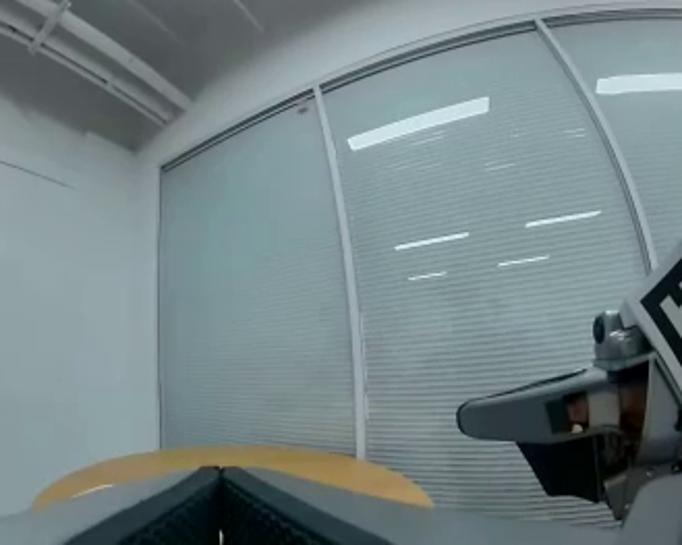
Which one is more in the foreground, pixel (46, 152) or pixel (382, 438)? pixel (382, 438)
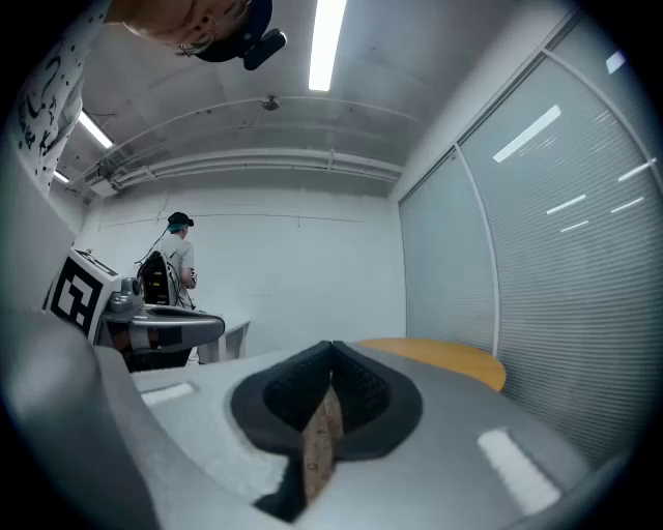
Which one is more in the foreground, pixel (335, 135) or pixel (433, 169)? pixel (433, 169)
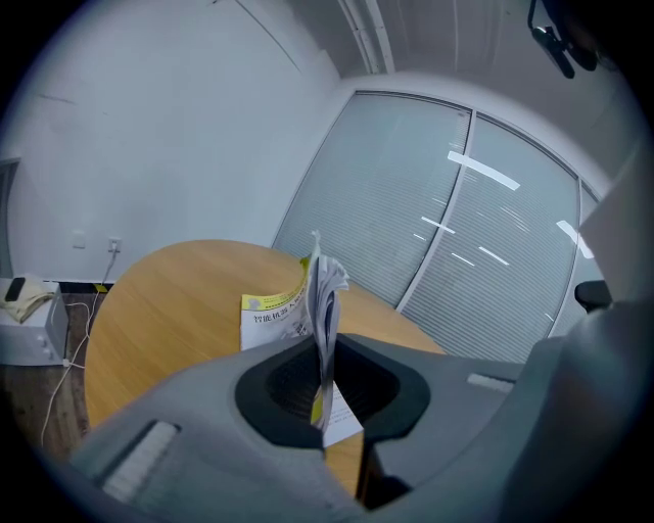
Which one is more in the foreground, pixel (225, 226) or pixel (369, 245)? pixel (369, 245)
